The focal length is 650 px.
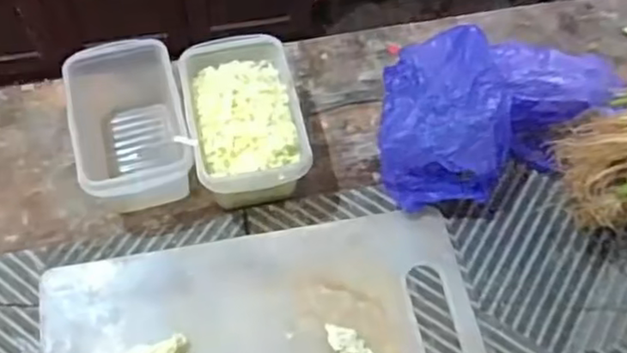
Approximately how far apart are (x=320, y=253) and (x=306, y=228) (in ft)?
0.098

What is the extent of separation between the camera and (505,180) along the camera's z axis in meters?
0.679

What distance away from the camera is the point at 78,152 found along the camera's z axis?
0.568 meters

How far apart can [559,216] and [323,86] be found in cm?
28.1

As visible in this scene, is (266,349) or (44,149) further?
(44,149)

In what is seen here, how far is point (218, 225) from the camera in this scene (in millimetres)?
650

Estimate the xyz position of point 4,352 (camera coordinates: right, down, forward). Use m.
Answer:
(-0.287, 0.163, 0.581)

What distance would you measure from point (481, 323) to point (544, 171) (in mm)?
176

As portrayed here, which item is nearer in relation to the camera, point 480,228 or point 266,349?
point 266,349

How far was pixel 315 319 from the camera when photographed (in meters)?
0.609

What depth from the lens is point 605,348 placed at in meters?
0.624

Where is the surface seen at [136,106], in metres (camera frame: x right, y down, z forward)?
(-0.200, -0.078, 0.712)

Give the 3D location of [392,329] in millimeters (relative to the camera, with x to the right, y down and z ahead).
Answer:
(71, 141, 613)

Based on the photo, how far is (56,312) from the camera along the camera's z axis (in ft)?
1.925

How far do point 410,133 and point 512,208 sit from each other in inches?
5.88

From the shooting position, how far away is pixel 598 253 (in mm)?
662

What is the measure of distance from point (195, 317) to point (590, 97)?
0.396 metres

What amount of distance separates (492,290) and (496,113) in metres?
0.172

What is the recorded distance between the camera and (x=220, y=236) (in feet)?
2.104

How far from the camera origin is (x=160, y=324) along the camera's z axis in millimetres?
592
